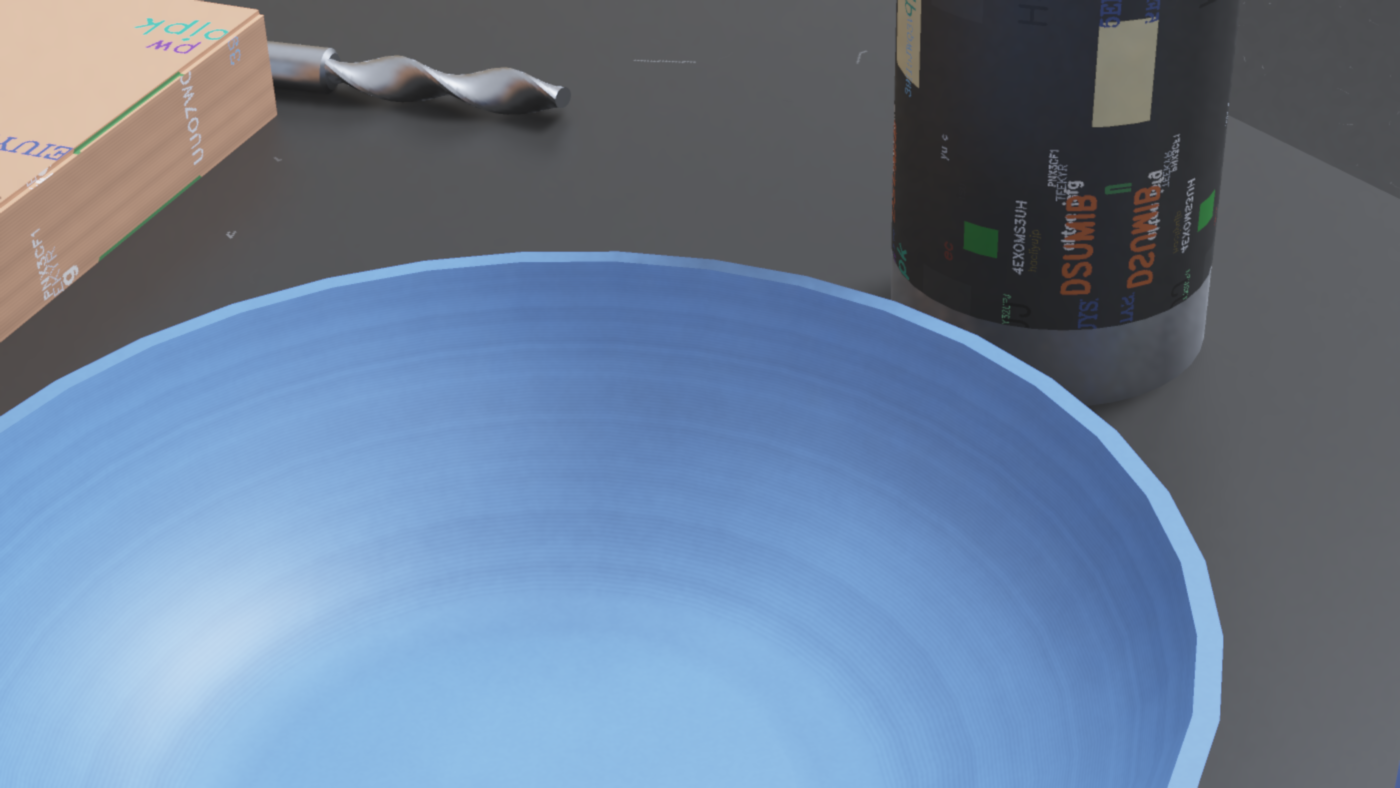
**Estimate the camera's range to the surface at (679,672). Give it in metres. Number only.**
0.33

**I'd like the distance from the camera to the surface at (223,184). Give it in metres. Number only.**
0.46

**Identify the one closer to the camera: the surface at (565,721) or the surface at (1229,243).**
surface at (565,721)

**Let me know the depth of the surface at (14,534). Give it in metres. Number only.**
0.32

